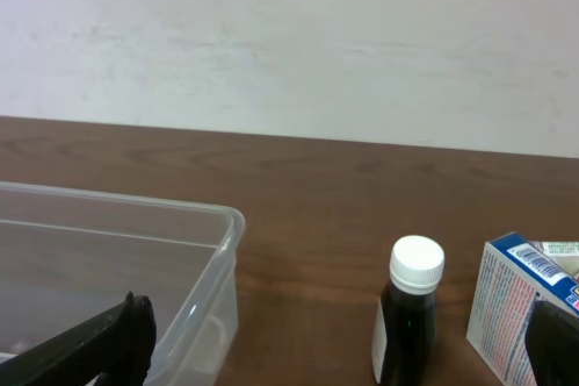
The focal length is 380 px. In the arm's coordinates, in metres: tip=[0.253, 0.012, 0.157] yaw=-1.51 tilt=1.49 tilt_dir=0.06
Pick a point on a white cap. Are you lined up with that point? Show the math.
White cap: pixel (417, 263)
Where the gripper would land, going straight down: below the image
Offset right in the image ≈ 0.041 m
Offset up in the image ≈ 0.091 m
Image right, in the arm's axes = (cos(yaw), sin(yaw)) = (cos(-1.51), sin(-1.51)) = (0.061, -0.998)
Image up, in the arm's axes = (-sin(yaw), cos(yaw)) = (0.998, 0.061)
Move = offset right * image right + offset up * image up = 0.041 * (0.061, -0.998) + 0.091 * (0.998, 0.061) = (0.093, -0.035) m
New position = tip + move = (0.253, 0.012) + (0.093, -0.035) = (0.346, -0.023) m
Length of the move = sqrt(0.093^2 + (-0.035)^2) = 0.099 m
Lined up (within 0.02 m)? 0.099 >= 0.02, so no
